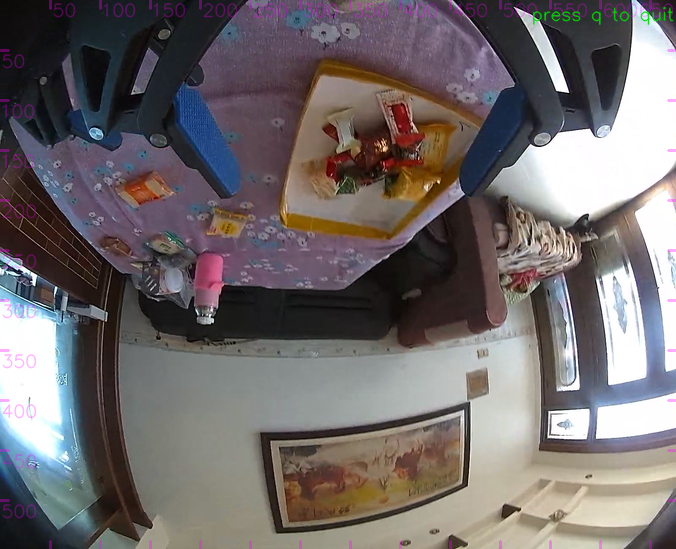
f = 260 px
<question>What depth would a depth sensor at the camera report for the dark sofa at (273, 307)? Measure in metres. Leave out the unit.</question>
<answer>1.67</answer>
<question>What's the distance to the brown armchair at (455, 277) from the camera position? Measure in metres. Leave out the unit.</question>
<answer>1.54</answer>
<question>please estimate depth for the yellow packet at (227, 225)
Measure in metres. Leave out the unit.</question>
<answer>0.49</answer>
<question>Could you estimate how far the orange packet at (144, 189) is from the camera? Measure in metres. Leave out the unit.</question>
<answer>0.34</answer>
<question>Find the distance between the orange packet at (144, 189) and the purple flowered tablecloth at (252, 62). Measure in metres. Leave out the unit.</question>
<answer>0.30</answer>
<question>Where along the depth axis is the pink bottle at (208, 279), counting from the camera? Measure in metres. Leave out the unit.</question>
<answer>0.61</answer>
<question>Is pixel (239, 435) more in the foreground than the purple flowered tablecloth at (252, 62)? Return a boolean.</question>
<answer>False</answer>
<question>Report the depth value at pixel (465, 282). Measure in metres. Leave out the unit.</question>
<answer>1.45</answer>
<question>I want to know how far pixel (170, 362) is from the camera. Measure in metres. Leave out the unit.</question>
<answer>1.54</answer>
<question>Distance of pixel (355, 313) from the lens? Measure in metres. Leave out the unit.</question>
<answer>1.87</answer>
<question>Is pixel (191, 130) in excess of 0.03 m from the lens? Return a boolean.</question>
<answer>True</answer>
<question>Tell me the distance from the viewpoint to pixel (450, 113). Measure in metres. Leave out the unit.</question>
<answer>0.27</answer>
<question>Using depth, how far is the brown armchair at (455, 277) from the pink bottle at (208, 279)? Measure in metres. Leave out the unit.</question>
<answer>1.38</answer>
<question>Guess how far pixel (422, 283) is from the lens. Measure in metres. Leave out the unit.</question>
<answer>1.72</answer>
